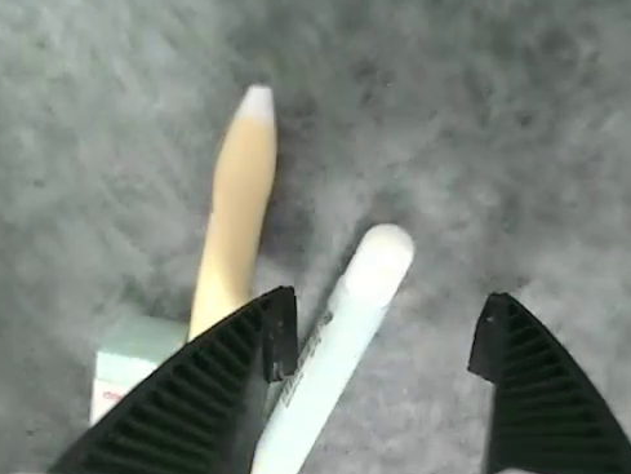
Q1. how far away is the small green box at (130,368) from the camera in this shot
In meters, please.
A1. 0.128 metres

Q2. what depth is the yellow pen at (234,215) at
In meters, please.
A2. 0.117 metres

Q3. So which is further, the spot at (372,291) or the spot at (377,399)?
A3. the spot at (377,399)

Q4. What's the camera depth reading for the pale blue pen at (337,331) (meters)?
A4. 0.125 metres

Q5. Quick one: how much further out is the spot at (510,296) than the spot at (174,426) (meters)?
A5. 0.030 metres

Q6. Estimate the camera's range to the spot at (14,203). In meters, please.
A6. 0.130 metres

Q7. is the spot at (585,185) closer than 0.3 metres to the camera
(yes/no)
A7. yes

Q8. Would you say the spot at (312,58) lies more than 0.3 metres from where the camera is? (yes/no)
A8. no

